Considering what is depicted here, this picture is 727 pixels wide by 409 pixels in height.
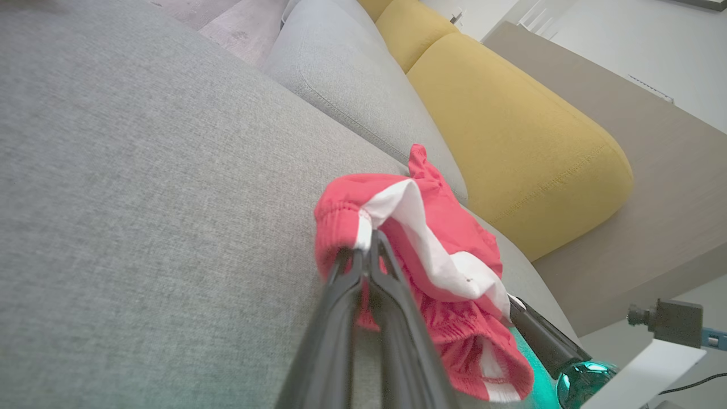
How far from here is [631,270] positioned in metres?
0.661

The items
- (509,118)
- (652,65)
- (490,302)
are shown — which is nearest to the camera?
(490,302)

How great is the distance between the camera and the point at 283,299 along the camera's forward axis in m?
0.143

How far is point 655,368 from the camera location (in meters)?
0.162

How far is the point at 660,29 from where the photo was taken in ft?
3.463

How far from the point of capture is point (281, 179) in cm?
19.8

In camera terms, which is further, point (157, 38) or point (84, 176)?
point (157, 38)

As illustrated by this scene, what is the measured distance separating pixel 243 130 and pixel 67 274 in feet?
0.464

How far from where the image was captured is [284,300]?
5.64 inches

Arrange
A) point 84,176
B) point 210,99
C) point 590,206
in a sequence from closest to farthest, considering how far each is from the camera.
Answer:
point 84,176 < point 210,99 < point 590,206

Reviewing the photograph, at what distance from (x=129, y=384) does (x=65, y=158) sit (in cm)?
9.5

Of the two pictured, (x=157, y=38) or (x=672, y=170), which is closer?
(x=157, y=38)

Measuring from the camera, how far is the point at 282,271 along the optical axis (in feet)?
0.499

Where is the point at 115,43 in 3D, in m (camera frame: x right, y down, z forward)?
(-0.162, -0.114, 0.171)

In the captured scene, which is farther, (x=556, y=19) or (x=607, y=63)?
(x=556, y=19)

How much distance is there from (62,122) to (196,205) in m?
0.066

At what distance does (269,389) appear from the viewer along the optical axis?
116 millimetres

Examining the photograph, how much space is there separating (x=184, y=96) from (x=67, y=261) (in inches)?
5.31

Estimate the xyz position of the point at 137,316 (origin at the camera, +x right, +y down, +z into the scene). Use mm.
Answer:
(-82, 36, 98)

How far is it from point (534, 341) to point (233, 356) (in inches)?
10.47

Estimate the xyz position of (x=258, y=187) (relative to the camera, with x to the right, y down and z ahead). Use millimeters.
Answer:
(-67, -19, 177)

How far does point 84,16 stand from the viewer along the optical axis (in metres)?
0.167

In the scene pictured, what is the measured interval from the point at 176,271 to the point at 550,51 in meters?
1.499
